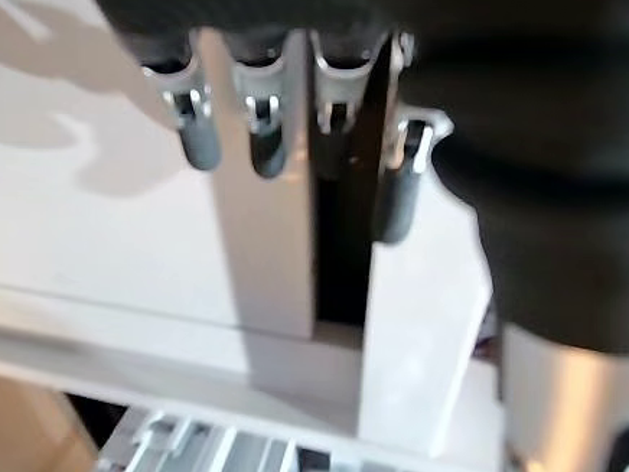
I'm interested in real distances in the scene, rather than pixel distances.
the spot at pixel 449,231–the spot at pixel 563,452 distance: 77mm.
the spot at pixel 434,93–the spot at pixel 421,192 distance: 75mm.
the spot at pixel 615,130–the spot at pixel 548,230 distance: 12mm.
